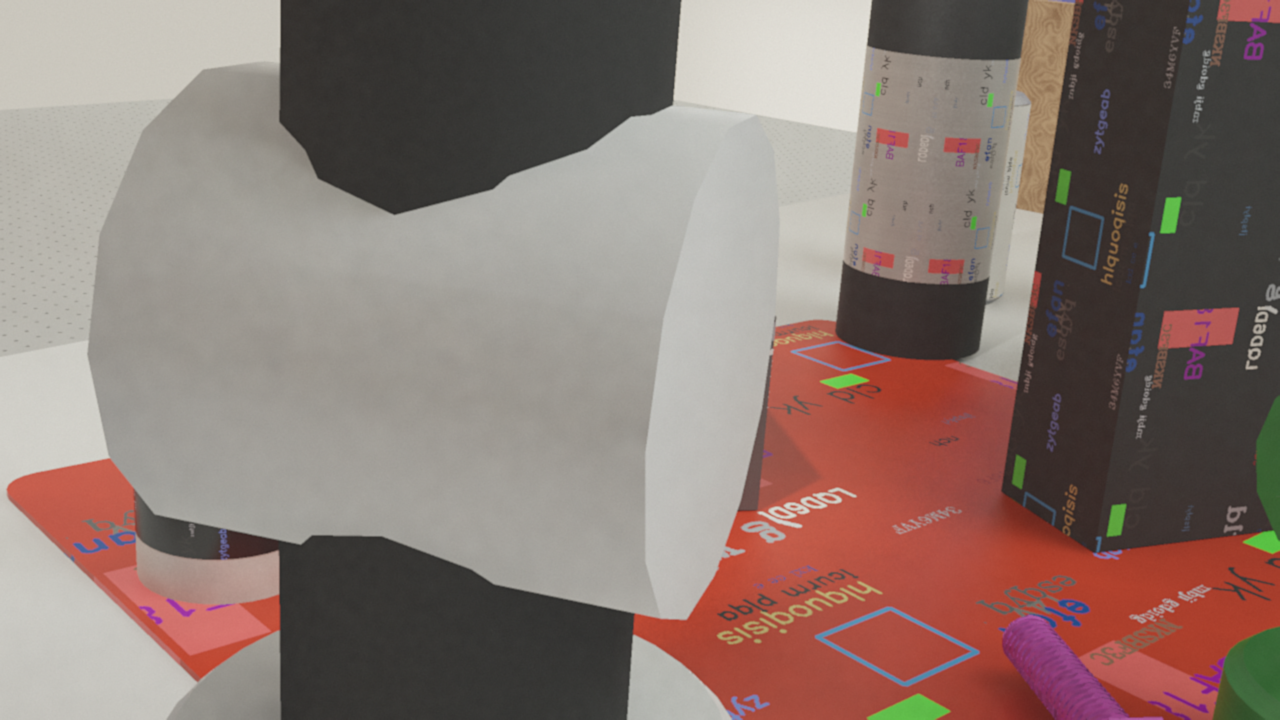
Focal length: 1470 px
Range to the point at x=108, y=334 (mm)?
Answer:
Approximately 269 millimeters
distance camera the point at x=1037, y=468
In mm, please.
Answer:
Approximately 555 millimeters
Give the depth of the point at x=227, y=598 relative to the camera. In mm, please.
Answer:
Approximately 449 millimeters
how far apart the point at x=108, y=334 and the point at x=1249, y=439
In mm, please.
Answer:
Approximately 420 millimeters
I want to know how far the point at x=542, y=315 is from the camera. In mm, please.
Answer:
Approximately 246 millimeters
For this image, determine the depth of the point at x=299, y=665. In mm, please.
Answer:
Approximately 300 millimeters
